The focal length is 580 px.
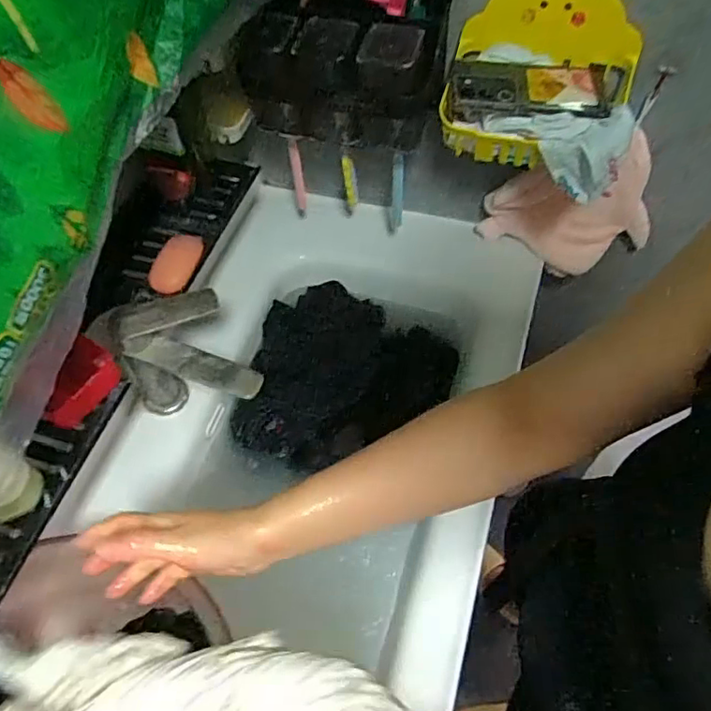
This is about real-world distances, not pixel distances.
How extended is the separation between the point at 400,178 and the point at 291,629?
556 mm

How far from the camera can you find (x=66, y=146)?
1.251 ft

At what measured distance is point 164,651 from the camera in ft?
1.27

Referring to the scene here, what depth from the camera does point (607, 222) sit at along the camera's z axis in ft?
2.54

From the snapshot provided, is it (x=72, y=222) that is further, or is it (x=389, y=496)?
(x=389, y=496)

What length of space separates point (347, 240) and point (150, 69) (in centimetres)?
48.3

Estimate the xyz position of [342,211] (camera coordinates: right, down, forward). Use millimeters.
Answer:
(-21, -232, 936)

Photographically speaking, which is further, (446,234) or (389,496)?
(446,234)

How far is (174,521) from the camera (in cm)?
41.6

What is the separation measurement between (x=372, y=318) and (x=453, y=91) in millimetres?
349

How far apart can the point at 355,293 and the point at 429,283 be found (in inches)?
4.48

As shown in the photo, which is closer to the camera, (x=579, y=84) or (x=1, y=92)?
(x=1, y=92)

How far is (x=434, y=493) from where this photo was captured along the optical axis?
439 mm

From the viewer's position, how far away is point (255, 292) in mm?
889

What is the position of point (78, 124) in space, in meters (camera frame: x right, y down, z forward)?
(-0.189, -0.158, 0.393)

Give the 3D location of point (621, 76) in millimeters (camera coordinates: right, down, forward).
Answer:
(293, -308, 649)

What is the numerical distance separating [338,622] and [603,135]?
1.940ft

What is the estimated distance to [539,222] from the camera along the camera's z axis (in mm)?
803

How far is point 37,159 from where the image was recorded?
0.36 m

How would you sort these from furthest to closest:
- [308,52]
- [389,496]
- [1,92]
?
[308,52] → [389,496] → [1,92]

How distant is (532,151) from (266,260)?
43.2cm

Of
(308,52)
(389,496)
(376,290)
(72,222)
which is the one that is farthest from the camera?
(376,290)

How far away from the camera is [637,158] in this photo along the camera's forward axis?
704 mm
